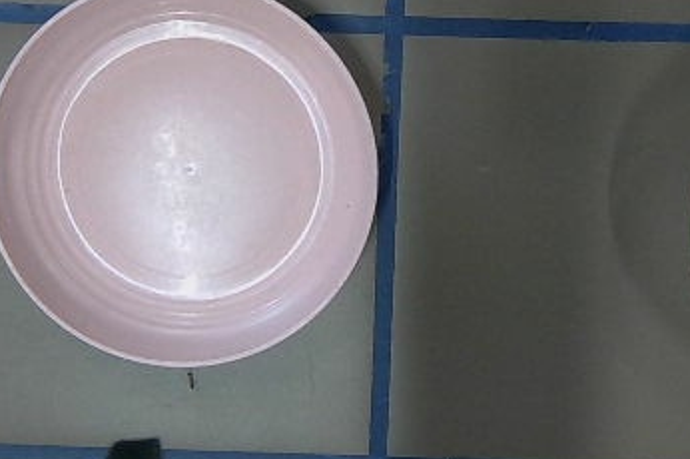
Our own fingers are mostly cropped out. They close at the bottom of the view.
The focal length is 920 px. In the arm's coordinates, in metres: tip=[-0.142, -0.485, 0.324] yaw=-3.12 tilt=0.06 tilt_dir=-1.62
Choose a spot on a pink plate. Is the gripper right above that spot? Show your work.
Pink plate: pixel (178, 150)
Going straight down, the gripper lands at: (394, 198)
Gap right in the image ≈ -0.114 m
Gap up in the image ≈ 0.029 m
Image right, in the arm's axes = (cos(yaw), sin(yaw)) = (cos(-3.12), sin(-3.12)) = (-1.000, -0.022)
Image up, in the arm's axes = (-sin(yaw), cos(yaw)) = (0.022, -1.000)
Move = gap right × image right + gap up × image up = -0.114 × (-1.000, -0.022) + 0.029 × (0.022, -1.000) = (0.115, -0.026) m
New position = tip + move = (-0.142, -0.485) + (0.115, -0.026) = (-0.027, -0.511) m
Distance to move = √(0.115² + (-0.026)²) = 0.118 m
Lined up (within 0.02 m)? 0.118 ≥ 0.02, so no
